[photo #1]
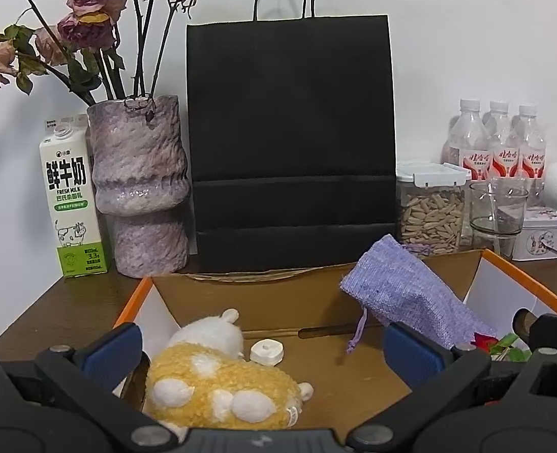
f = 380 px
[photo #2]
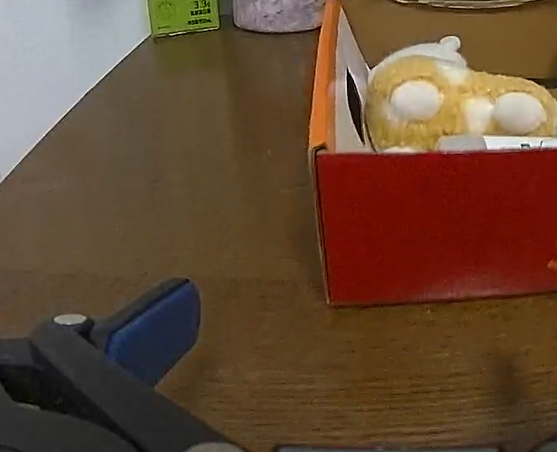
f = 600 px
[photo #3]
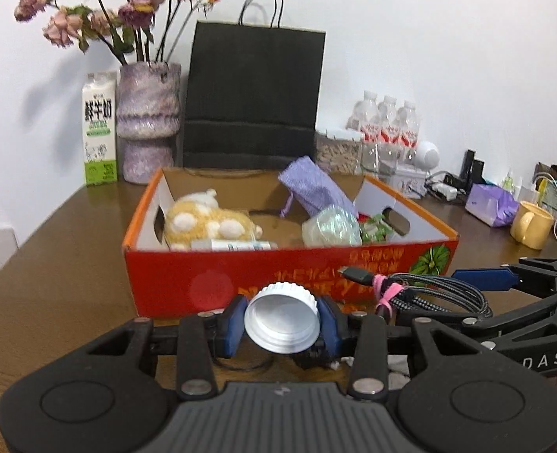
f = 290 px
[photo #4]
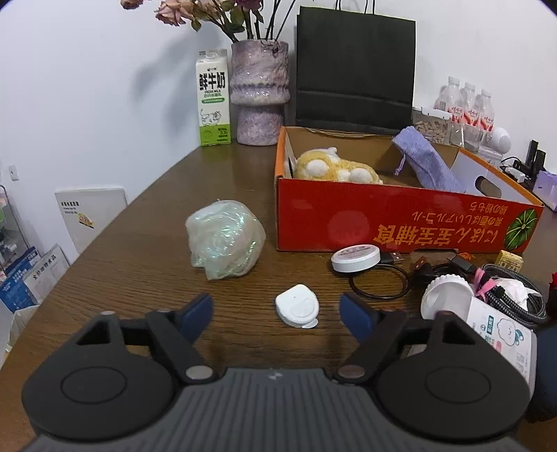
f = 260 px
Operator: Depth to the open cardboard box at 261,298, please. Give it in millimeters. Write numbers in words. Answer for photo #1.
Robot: three hundred forty-one millimetres
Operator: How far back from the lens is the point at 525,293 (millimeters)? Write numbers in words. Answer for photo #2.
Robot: two hundred twenty-six millimetres
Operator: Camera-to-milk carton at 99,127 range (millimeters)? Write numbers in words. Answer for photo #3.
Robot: four hundred eighty-eight millimetres
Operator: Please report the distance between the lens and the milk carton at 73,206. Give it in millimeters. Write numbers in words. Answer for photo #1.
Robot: four hundred eighty-one millimetres
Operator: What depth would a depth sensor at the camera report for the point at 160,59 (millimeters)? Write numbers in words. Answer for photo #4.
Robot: five hundred forty-seven millimetres
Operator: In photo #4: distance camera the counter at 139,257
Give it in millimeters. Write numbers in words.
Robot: two hundred twenty-nine millimetres
